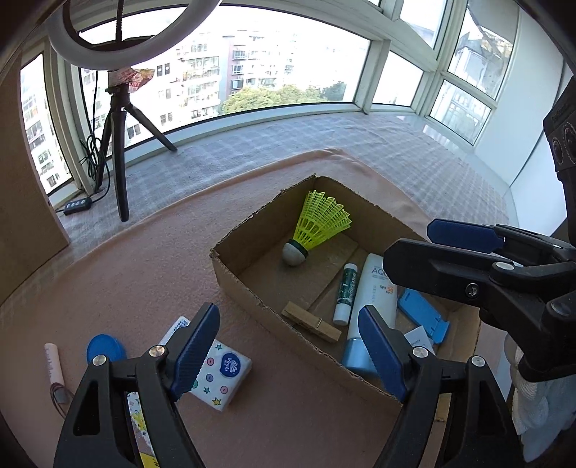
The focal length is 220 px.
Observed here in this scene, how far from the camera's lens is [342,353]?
19.6 centimetres

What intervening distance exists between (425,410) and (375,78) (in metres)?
0.915

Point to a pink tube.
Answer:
(53, 364)

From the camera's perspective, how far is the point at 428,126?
90.4cm

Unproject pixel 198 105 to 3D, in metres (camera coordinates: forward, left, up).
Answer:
(0.393, 0.203, 0.313)

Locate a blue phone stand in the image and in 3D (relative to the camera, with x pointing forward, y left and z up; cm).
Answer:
(425,313), at (22.2, -16.3, -8.2)

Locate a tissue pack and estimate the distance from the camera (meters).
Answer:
(223, 378), 0.147 meters

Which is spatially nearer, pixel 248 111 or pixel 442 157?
pixel 248 111

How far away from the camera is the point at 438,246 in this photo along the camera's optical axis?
6.9cm

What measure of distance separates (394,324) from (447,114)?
150.9 centimetres

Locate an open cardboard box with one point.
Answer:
(238, 277)

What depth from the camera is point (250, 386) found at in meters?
0.168

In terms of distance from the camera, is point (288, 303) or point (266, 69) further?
point (266, 69)

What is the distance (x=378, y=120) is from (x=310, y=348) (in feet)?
2.785

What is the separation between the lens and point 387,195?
0.370m

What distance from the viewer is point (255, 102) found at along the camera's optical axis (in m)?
0.485

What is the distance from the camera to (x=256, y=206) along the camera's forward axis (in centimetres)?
30.4

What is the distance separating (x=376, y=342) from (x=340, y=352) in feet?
0.411

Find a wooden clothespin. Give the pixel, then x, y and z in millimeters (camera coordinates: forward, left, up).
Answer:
(311,322), at (197, -21, -71)

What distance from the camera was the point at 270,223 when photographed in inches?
9.19

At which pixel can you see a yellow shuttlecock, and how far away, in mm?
(319, 223), 237 mm

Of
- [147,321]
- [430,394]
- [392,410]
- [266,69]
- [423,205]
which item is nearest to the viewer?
[430,394]

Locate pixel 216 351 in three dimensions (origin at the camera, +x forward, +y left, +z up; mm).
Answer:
(160, 60, -87)
